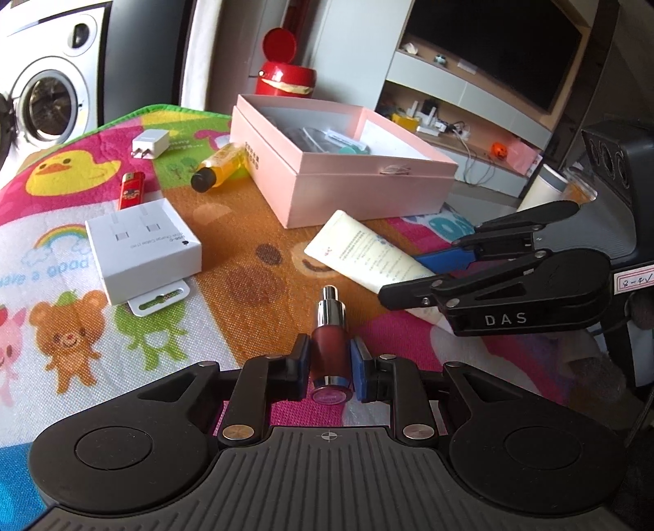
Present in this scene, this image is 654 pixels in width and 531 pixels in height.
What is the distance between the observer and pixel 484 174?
2.202 metres

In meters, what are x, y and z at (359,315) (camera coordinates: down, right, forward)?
(0.031, 0.021, 0.204)

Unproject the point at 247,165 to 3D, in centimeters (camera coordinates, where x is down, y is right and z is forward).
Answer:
(-11.2, -8.7, 30.9)

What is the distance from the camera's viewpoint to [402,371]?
9.5 centimetres

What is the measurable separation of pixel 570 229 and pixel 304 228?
0.205 meters

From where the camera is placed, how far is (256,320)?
18.0 centimetres

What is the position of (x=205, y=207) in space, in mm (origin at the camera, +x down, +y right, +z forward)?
(-54, -107, 249)

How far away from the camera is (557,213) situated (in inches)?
6.49

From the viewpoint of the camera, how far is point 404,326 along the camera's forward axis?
0.678 feet

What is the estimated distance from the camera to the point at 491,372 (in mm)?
188

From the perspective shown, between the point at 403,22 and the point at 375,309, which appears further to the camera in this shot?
the point at 403,22

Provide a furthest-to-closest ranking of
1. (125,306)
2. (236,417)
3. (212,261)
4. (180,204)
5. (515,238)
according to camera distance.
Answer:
(180,204)
(212,261)
(515,238)
(125,306)
(236,417)

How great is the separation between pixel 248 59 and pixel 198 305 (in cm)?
140.9

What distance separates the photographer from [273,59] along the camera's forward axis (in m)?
1.142

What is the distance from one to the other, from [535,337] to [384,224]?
7.30 inches

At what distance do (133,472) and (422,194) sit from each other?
325 millimetres

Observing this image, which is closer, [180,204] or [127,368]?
[127,368]

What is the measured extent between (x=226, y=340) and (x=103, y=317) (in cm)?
7.9

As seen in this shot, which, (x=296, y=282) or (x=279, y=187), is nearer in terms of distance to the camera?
(x=296, y=282)

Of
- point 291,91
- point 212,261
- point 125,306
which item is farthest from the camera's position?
point 291,91

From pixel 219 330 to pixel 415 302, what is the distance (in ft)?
0.379

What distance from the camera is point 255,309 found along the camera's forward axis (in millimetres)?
185

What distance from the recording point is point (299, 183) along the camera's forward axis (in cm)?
22.6
